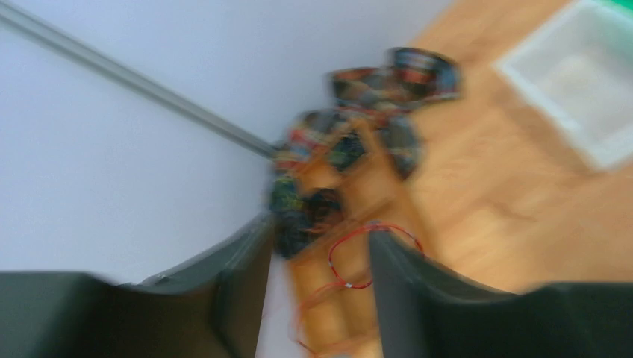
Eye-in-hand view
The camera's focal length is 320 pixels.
[request] I want to know how far point 407,224 is from the camera. No need to be exact. Tell me briefly.
[reply] About 18 inches.
[request] Depth estimate for point 384,123, please. No need to be exact. Tell me briefly.
[reply] 23 inches from the camera.
[request] Depth of point 69,145 from the viewer? No need to be exact. Answer in a sentence.
[reply] That's 18 inches.
[request] Which is nearer in depth, point 86,247 or point 346,323? Tell me briefly.
[reply] Going with point 86,247.
[request] Estimate how far from the lens point 477,148 is. No need to be exact. Answer in a sentence.
[reply] I'd estimate 19 inches.
[request] What is the distance between the camera and point 101,113? No need to be exact. Tell me briefly.
[reply] About 21 inches.
